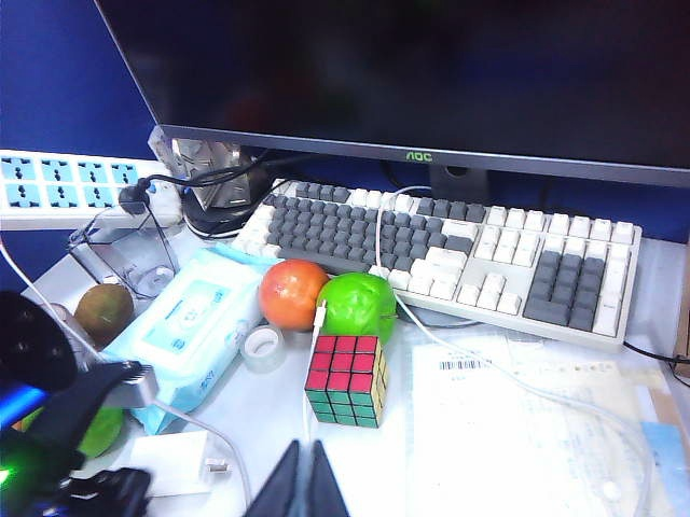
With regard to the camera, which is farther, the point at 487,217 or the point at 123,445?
the point at 487,217

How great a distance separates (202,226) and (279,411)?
1.059 ft

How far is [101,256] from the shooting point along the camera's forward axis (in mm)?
578

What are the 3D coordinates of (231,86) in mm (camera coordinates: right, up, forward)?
(-114, 162, 468)

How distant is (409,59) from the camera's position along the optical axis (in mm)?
368

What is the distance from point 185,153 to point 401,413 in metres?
0.421

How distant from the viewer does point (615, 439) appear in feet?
1.250

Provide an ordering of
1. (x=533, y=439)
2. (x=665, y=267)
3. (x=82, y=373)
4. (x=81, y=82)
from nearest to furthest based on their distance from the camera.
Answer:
(x=82, y=373) → (x=533, y=439) → (x=665, y=267) → (x=81, y=82)

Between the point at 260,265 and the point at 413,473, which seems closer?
the point at 413,473

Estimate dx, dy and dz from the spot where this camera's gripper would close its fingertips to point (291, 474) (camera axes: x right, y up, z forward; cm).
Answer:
(-0.1, 0.1, -1.3)

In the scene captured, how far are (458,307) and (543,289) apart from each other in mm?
80

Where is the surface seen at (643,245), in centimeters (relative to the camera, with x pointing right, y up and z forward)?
(31.7, 1.3, 53.5)

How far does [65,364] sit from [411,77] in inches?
11.93

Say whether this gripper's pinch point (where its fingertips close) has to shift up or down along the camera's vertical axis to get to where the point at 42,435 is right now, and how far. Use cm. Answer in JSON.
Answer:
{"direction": "down", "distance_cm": 7.2}

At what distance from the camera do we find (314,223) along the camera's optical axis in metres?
0.597

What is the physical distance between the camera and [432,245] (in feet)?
1.738

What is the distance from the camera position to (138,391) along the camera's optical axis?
342 mm

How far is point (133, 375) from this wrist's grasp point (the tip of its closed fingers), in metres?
0.288

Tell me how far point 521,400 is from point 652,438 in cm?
9.8

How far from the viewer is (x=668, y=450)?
14.52 inches

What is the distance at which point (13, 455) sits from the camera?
273 mm

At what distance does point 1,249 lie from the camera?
54.5cm

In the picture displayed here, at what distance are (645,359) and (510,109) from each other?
0.824 feet

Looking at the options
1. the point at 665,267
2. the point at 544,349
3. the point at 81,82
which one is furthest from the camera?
the point at 81,82

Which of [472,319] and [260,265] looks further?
[260,265]

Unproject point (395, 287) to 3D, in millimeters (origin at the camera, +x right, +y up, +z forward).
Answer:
(46, -32, 512)

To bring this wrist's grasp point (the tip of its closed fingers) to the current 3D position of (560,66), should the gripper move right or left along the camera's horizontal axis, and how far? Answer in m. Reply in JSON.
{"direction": "right", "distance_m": 0.147}
